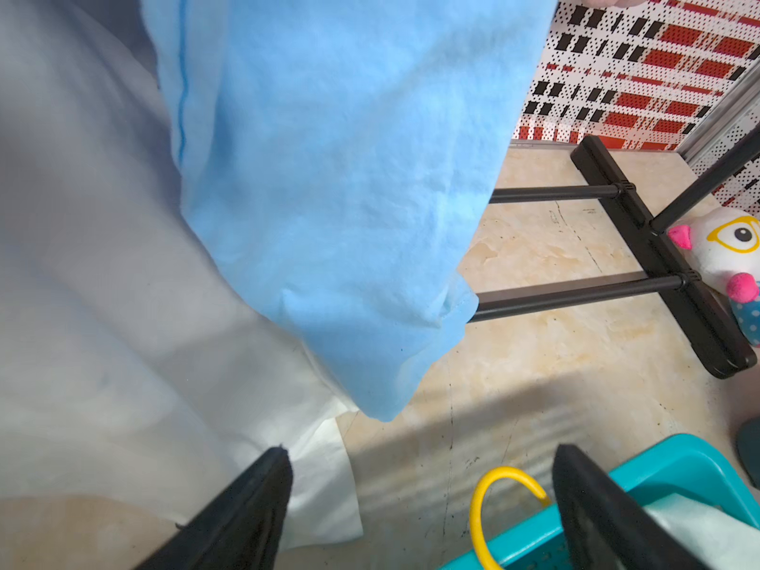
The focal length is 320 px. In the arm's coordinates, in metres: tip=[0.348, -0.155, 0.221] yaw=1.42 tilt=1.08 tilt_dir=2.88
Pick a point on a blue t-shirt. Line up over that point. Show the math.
Blue t-shirt: at (328, 198)
Where the gripper would land: (370, 497)
Error right in the picture ~ -0.039 m
Error up in the picture ~ 0.085 m
Picture right, in the arm's axes = (cos(yaw), sin(yaw)) = (cos(1.42), sin(1.42)) = (0.150, 0.989)
Picture up, in the arm's axes = (-sin(yaw), cos(yaw)) = (-0.989, 0.150)
Move = error right * picture right + error up * picture up = -0.039 * (0.150, 0.989) + 0.085 * (-0.989, 0.150) = (-0.090, -0.026) m
Target = tip + move = (0.348, -0.155) + (-0.090, -0.026) = (0.258, -0.181) m
Length of the move = sqrt((-0.090)**2 + (-0.026)**2) = 0.094 m
Lined up before the move (within 0.02 m)? 0.094 >= 0.02, so no
